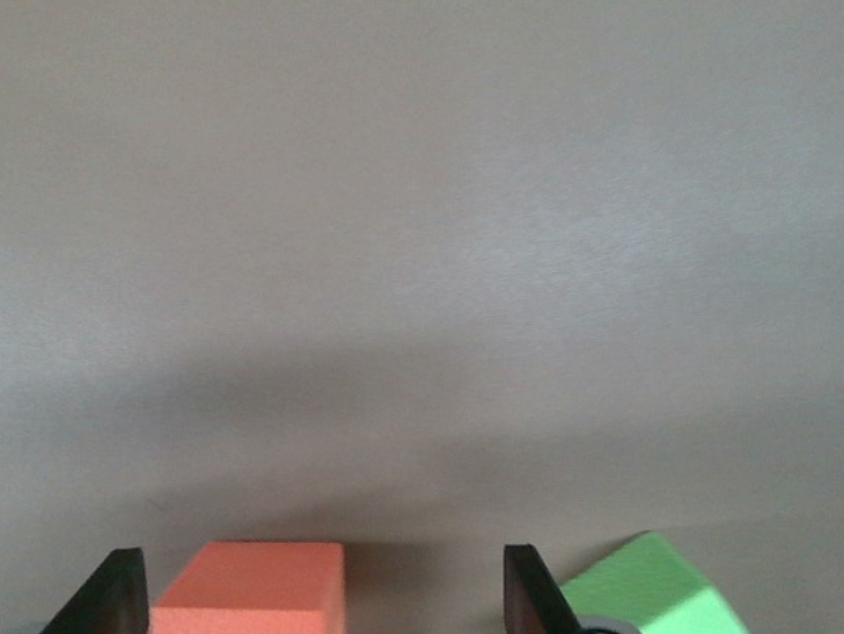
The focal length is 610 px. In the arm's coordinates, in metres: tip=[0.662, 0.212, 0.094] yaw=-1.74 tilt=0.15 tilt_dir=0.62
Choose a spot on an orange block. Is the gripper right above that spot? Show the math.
Orange block: pixel (249, 622)
Where the gripper would land: (363, 472)
Error right in the picture ≈ -0.033 m
Error up in the picture ≈ -0.038 m
Picture right, in the arm's axes = (cos(yaw), sin(yaw)) = (cos(-1.74), sin(-1.74)) = (-0.168, -0.986)
Picture up, in the arm's axes = (-sin(yaw), cos(yaw)) = (0.986, -0.168)
Move = error right × picture right + error up × picture up = -0.033 × (-0.168, -0.986) + (-0.038) × (0.986, -0.168) = (-0.032, 0.039) m
Target = tip + move = (0.662, 0.212) + (-0.032, 0.039) = (0.630, 0.251) m
Distance to move = √((-0.032)² + 0.039²) = 0.050 m
Lined up (within 0.02 m)? 0.050 ≥ 0.02, so no
